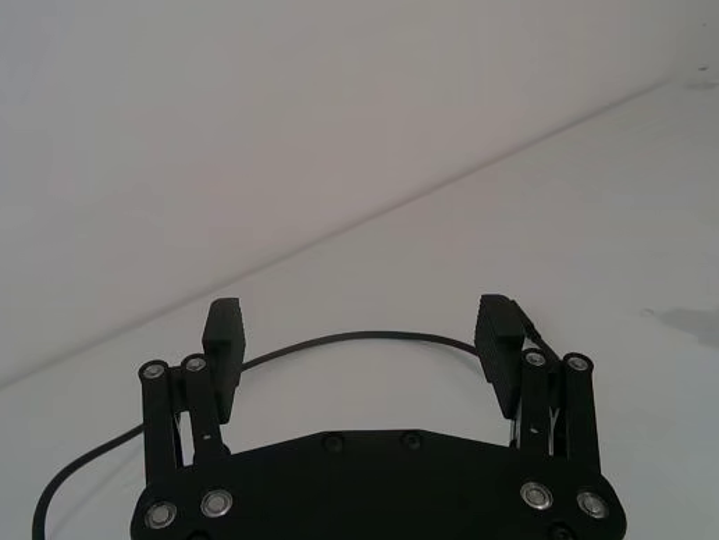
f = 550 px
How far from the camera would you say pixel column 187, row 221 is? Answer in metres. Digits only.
0.433
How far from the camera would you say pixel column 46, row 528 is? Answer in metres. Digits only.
0.298
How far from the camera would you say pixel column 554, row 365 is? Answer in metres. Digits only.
0.147
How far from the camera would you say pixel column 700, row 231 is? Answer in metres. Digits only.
0.431
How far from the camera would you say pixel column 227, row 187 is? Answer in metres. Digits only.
0.443
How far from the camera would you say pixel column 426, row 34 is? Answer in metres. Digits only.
0.501
